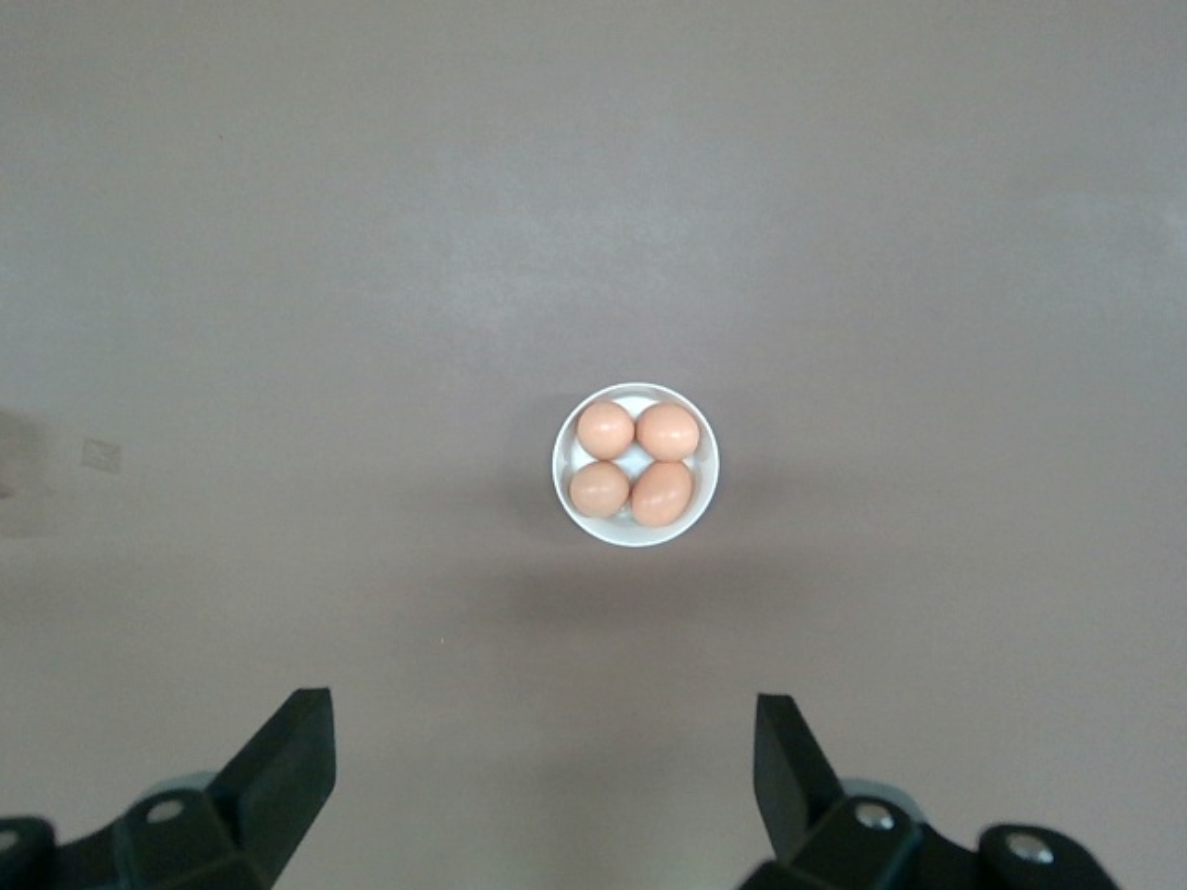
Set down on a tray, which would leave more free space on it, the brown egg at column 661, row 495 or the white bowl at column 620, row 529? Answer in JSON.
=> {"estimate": "the brown egg"}
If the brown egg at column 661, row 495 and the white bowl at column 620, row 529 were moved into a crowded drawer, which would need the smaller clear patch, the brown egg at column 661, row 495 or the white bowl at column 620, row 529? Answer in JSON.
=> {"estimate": "the brown egg"}
